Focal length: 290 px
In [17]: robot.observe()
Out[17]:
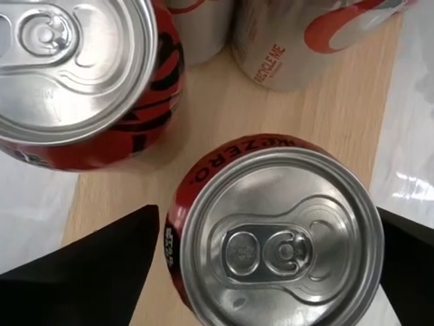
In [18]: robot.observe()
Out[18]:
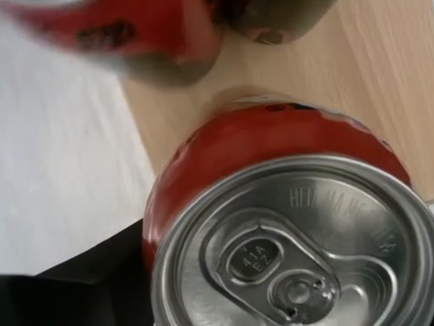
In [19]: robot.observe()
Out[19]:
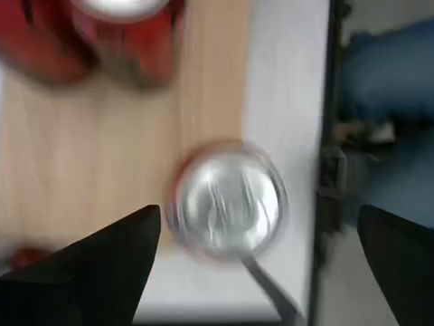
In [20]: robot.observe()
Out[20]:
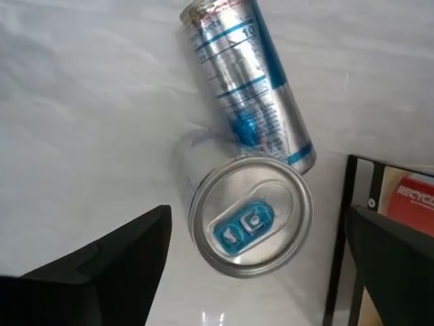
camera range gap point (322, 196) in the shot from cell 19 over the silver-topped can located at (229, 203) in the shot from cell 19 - 7.8 cm.
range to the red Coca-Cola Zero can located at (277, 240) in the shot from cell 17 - 7.6 cm.
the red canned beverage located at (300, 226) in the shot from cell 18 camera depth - 6.2 cm.
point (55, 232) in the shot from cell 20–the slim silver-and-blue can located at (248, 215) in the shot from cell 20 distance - 19.0 cm.
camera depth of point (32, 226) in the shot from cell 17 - 23.1 cm.
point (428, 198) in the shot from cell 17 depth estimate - 25.9 cm.
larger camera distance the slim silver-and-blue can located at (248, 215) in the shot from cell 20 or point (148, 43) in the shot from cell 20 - Point (148, 43) in the shot from cell 20.
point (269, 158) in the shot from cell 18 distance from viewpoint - 6.1 cm.
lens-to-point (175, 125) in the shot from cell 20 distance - 24.5 cm.
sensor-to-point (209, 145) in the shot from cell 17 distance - 19.6 cm.
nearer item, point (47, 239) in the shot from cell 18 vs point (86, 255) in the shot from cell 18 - Point (86, 255) in the shot from cell 18.
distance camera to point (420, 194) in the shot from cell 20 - 19.8 cm.
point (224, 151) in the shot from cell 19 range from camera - 25.9 cm.
